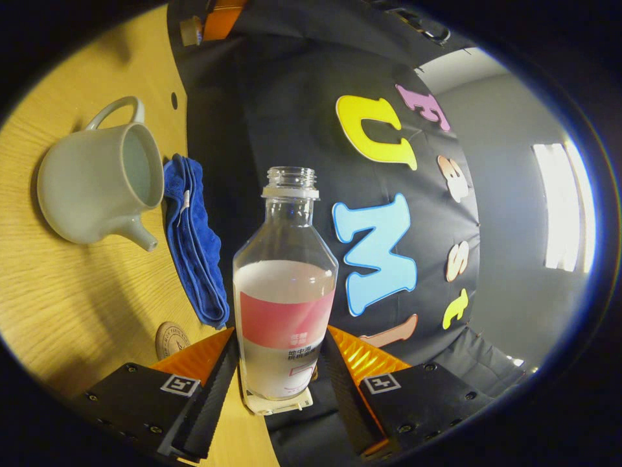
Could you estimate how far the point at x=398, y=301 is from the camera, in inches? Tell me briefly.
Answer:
In camera coordinates, the point at x=398, y=301 has a depth of 25.6 in.
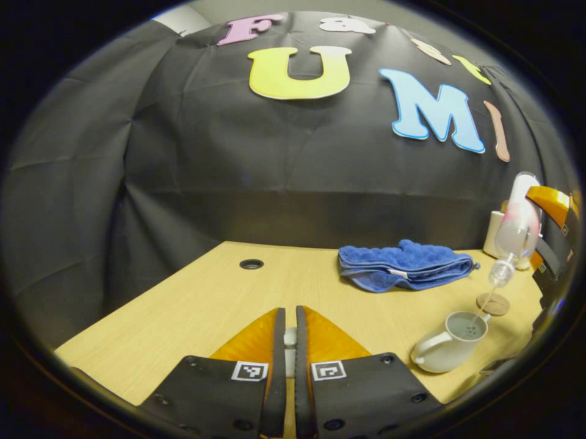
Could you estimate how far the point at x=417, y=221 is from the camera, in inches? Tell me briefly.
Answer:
In camera coordinates, the point at x=417, y=221 has a depth of 20.5 in.
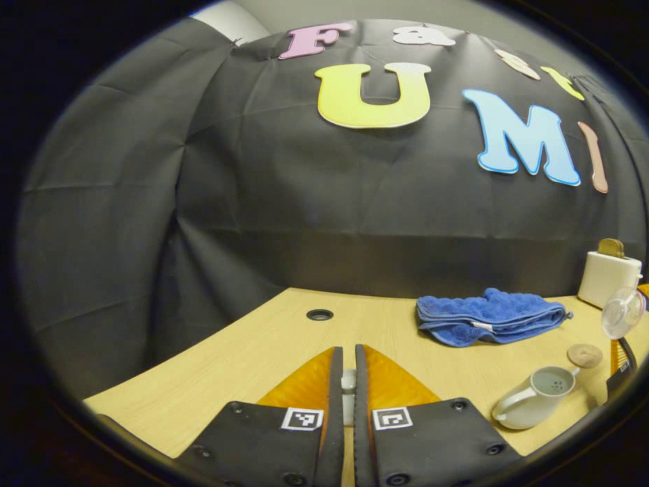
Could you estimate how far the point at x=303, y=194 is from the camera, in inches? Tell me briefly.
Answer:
In camera coordinates, the point at x=303, y=194 has a depth of 23.0 in.
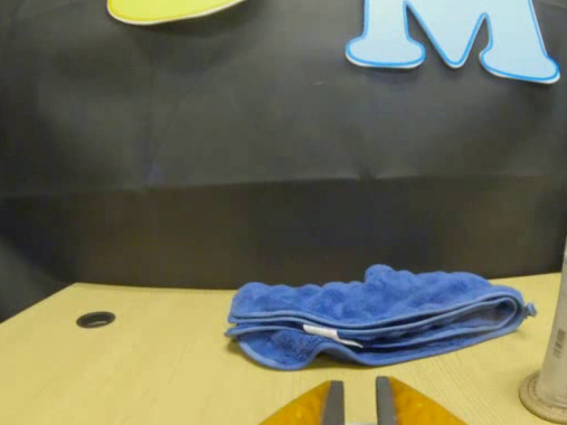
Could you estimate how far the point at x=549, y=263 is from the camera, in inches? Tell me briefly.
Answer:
In camera coordinates, the point at x=549, y=263 has a depth of 19.9 in.
